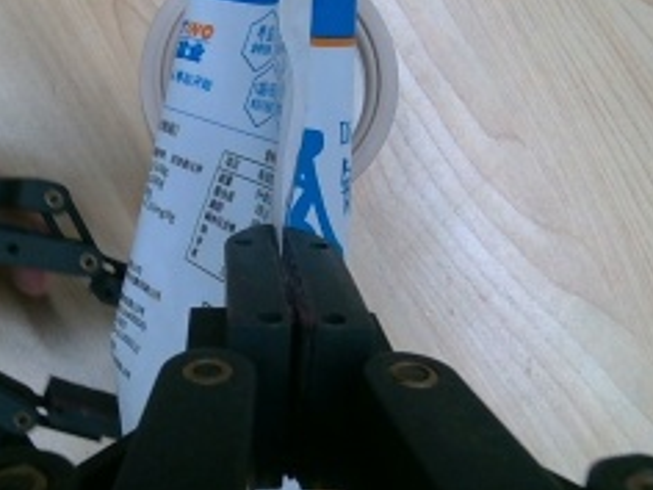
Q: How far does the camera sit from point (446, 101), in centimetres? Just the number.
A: 29.4
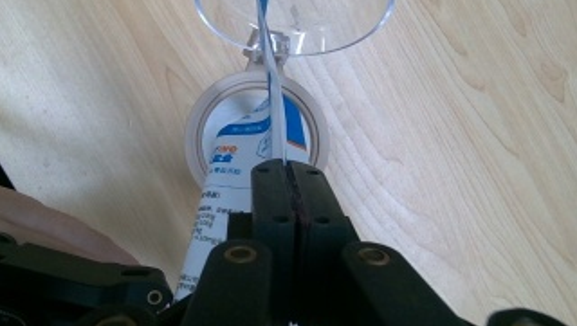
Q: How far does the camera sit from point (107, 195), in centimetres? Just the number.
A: 27.9
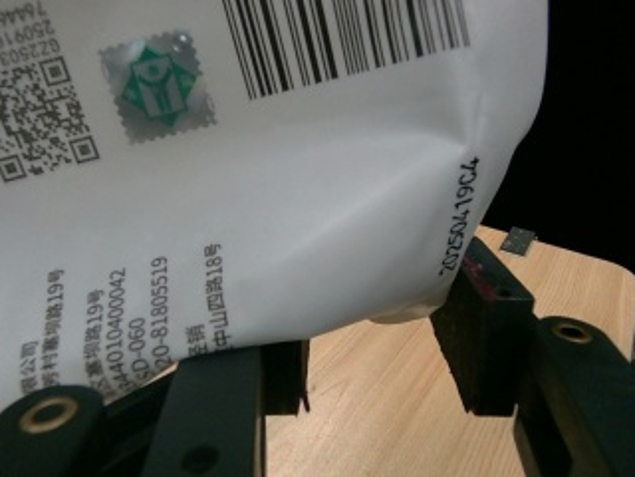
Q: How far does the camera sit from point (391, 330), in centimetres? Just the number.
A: 28.1
